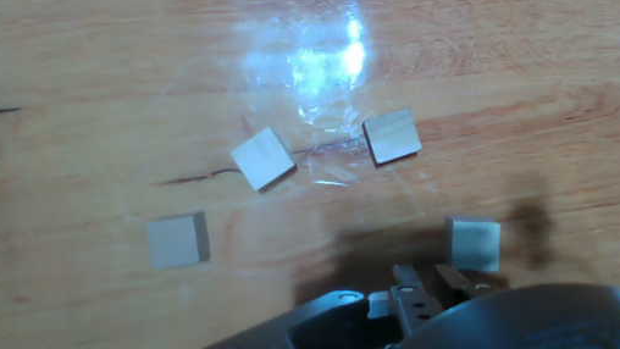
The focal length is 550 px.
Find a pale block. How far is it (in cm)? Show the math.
Position in the image: (180, 247)
Edge pixels: (174, 218), (182, 265)
Size in pixels = √((182 − 174)² + (265 − 218)²) = 48 px
Physical size ≈ 3.0 cm
Distance from the camera = focal length × physical size ÷ size in pixels = 550 × 3.0 ÷ 48 = 34.4 cm
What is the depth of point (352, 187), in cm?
37.4
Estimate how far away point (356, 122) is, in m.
0.373
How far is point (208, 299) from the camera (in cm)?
37.4
